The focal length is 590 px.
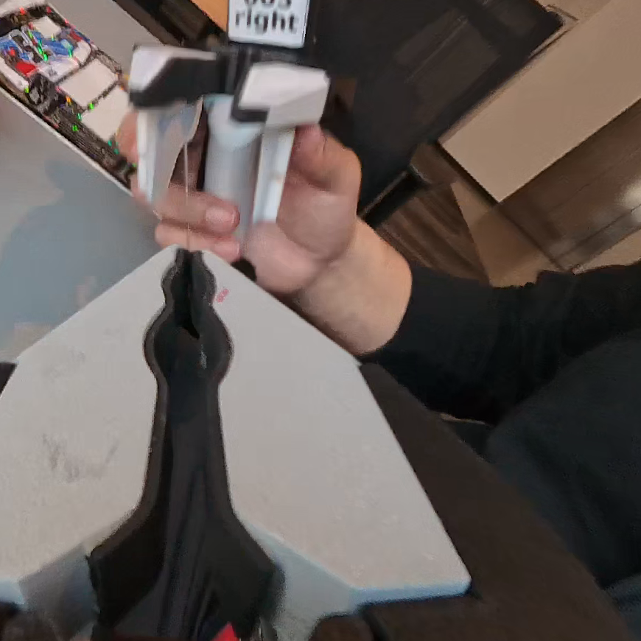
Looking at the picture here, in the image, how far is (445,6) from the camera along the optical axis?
4.353 ft

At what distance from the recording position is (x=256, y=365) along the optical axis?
0.311 ft

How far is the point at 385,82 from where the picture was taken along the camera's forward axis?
4.318 feet

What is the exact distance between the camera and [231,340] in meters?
0.100

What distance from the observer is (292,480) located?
0.077 metres

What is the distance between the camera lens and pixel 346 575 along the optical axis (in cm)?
6.8

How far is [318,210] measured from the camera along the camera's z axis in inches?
12.19

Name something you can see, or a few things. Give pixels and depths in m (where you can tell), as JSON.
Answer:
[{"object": "thin sheet", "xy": [185, 192]}, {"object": "sticker sheet", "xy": [51, 62], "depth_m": 0.381}]
